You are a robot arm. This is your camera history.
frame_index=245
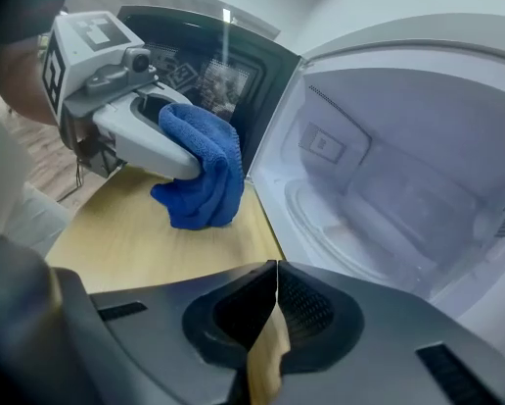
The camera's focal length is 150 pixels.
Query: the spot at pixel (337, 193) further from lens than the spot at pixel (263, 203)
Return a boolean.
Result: true
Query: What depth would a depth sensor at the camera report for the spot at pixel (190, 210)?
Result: 0.152 m
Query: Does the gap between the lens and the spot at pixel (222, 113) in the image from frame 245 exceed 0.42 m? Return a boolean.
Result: false
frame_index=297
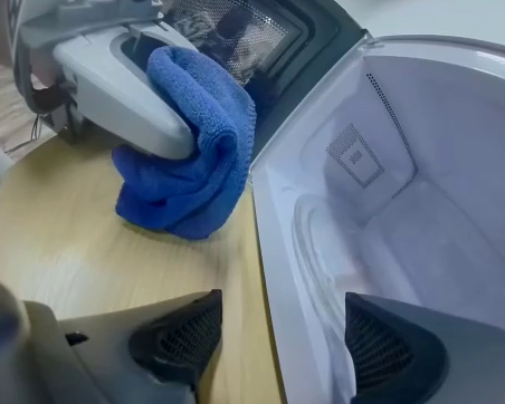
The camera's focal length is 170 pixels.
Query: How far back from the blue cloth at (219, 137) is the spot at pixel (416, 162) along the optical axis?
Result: 0.115 m
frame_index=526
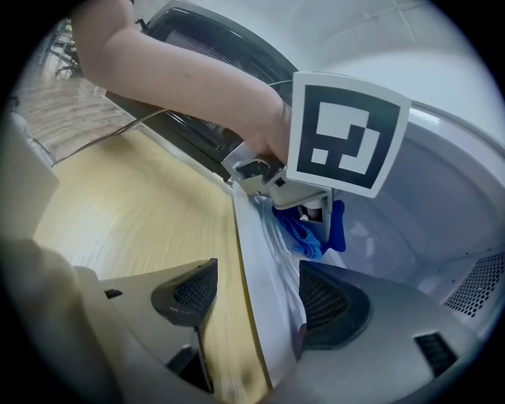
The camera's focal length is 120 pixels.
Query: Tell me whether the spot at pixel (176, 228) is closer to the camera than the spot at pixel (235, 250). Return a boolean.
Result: true
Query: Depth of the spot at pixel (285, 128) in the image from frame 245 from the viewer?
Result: 0.228 m
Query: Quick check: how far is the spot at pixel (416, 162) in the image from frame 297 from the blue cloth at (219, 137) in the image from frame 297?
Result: 0.331 m
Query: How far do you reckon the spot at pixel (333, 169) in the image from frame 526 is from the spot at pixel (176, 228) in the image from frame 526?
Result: 0.158 m
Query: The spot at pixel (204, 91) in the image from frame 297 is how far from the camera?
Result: 0.099 m
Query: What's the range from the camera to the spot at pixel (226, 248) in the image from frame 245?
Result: 0.170 m
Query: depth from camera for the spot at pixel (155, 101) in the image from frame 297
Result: 0.095 m
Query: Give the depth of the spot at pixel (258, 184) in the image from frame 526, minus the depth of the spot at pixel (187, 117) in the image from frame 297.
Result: 0.041 m
